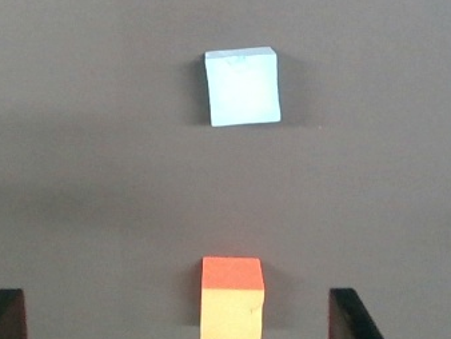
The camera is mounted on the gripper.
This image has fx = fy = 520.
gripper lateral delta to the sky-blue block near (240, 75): Right: 4.8 cm
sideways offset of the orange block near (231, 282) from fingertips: Right: 4.4 cm
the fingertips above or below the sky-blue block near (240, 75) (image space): Below
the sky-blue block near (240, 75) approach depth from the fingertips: 29.3 cm
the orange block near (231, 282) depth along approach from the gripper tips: 33.5 cm
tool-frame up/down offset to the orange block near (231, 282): Down: 13.6 cm
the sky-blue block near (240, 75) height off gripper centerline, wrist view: Up: 6.9 cm
